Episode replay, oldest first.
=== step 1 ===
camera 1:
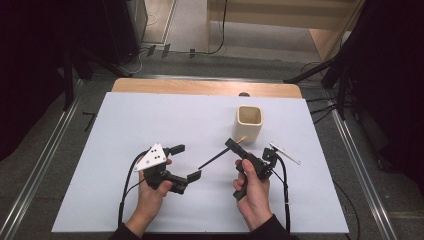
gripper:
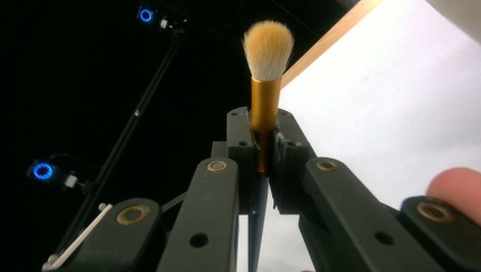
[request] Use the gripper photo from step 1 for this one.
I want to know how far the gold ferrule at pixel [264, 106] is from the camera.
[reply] 3.7 inches
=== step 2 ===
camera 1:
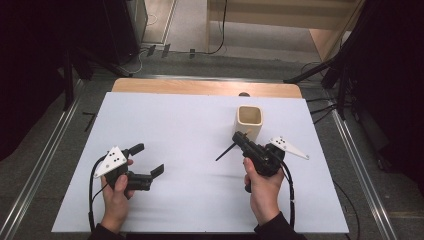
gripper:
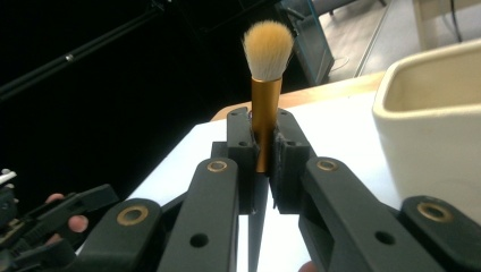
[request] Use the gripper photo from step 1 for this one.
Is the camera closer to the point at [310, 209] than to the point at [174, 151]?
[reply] yes
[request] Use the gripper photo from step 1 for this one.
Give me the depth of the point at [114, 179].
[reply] 43.5 inches
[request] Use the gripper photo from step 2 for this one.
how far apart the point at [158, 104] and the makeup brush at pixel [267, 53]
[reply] 54.7 inches
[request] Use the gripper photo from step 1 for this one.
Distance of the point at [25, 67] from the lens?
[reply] 41.9 inches
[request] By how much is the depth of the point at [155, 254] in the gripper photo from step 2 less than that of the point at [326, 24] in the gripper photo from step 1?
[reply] 51.0 inches
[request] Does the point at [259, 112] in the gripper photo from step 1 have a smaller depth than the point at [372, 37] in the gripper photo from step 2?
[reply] yes
